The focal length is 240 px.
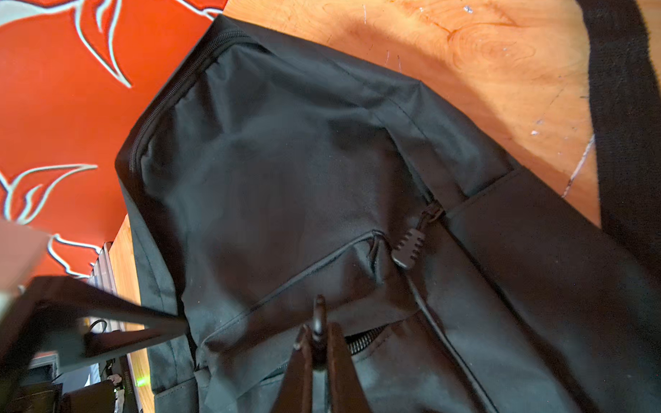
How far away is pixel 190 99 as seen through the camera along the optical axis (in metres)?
0.246

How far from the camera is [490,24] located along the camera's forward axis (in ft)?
0.615

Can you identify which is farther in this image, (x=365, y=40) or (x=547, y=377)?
(x=365, y=40)

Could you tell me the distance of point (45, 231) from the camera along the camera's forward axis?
461 mm

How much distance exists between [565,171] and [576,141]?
0.018 metres

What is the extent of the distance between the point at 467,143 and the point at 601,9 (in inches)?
4.31

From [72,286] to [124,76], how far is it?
1.415ft

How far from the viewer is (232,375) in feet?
0.637

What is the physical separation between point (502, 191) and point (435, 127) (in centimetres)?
6.0

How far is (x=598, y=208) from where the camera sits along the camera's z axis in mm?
142

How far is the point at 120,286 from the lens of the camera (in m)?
0.452

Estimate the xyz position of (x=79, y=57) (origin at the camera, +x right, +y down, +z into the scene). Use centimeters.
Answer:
(-42.0, -23.4, 38.0)

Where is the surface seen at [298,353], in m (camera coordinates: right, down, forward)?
(-0.010, 0.043, 0.076)

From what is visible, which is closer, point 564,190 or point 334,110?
point 564,190

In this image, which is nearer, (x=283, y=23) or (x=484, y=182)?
(x=484, y=182)

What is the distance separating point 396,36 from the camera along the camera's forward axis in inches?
9.01

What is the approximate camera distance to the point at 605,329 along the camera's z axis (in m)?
0.124
